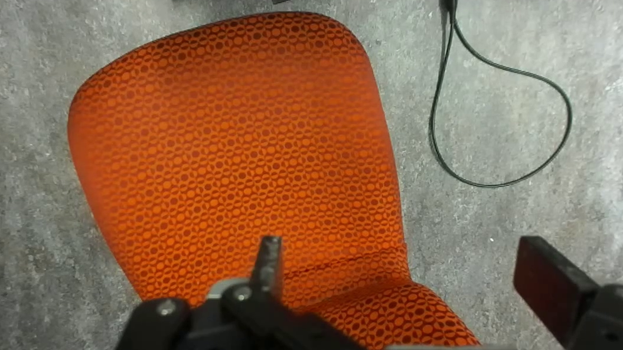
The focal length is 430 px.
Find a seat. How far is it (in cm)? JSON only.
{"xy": [229, 138], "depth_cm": 69.5}
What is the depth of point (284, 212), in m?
0.747
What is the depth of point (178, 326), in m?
0.101
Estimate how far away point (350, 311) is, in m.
0.624
